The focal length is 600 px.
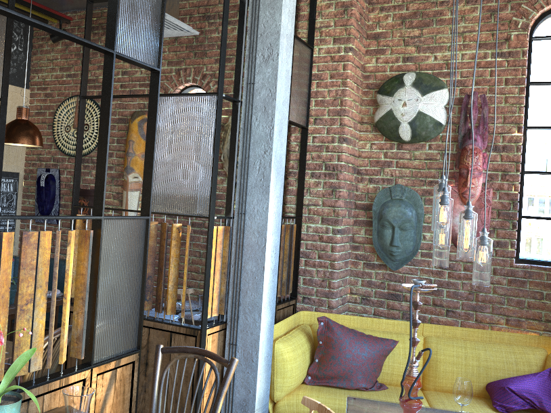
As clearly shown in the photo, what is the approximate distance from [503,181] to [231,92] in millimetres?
2260

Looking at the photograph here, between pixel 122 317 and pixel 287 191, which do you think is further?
pixel 287 191

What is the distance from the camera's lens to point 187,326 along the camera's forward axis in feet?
10.5

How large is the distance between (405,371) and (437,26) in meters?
2.70

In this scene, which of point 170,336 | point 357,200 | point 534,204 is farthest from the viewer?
point 357,200

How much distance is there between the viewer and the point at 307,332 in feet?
13.4

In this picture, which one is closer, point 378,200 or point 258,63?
point 258,63

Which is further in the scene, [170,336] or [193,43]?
[193,43]

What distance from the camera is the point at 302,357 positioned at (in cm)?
381

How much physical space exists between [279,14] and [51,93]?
137 inches

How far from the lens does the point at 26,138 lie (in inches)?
182

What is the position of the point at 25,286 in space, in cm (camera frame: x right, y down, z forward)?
(-86, 28, 200)

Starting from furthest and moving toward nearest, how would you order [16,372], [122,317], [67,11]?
1. [67,11]
2. [122,317]
3. [16,372]

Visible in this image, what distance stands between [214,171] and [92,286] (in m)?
1.05

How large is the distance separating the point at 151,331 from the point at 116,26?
1.71m

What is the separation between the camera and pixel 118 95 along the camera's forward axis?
3.40 meters

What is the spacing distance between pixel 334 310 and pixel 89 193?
103 inches

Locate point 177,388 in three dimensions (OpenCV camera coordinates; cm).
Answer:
(-53, 98, 322)

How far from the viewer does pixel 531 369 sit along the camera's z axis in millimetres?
3980

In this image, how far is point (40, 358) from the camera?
209 cm

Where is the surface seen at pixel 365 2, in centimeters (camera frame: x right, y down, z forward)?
(68, -156, 460)

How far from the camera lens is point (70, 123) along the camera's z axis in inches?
226

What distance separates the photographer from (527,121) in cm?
435
